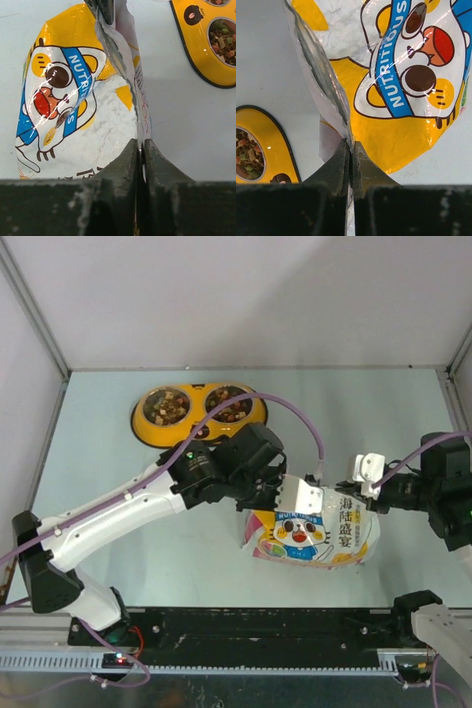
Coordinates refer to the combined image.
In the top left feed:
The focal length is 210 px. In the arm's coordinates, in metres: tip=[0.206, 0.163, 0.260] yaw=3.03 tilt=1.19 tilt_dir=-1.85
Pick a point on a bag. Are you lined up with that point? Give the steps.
Bag: pixel (79, 113)
Spot straight below the gripper: (89, 164)
Error right in the picture ≈ -0.040 m
Error up in the picture ≈ 0.032 m
Picture right, in the arm's axes = (cos(yaw), sin(yaw)) = (cos(3.03), sin(3.03)) = (-0.994, 0.111)
Picture up, in the arm's axes = (-sin(yaw), cos(yaw)) = (-0.111, -0.994)
Move = error right · picture right + error up · picture up = -0.040 · (-0.994, 0.111) + 0.032 · (-0.111, -0.994) = (0.036, -0.036) m
Goal = tip + move = (0.206, 0.163) + (0.036, -0.036) = (0.242, 0.127) m
Length of the move = √(0.036² + (-0.036)²) = 0.051 m
Lined up (within 0.02 m)? 0.051 ≥ 0.02, so no
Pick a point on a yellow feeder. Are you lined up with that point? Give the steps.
Yellow feeder: pixel (197, 46)
Spot straight below the gripper: (89, 164)
Error right in the picture ≈ 0.233 m
Error up in the picture ≈ 0.276 m
Picture right, in the arm's axes = (cos(yaw), sin(yaw)) = (cos(3.03), sin(3.03)) = (-0.994, 0.111)
Picture up, in the arm's axes = (-sin(yaw), cos(yaw)) = (-0.111, -0.994)
Move = error right · picture right + error up · picture up = 0.233 · (-0.994, 0.111) + 0.276 · (-0.111, -0.994) = (-0.262, -0.248) m
Goal = tip + move = (0.206, 0.163) + (-0.262, -0.248) = (-0.056, -0.085) m
Length of the move = √((-0.262)² + (-0.248)²) = 0.361 m
Lined up (within 0.02 m)? 0.361 ≥ 0.02, so no
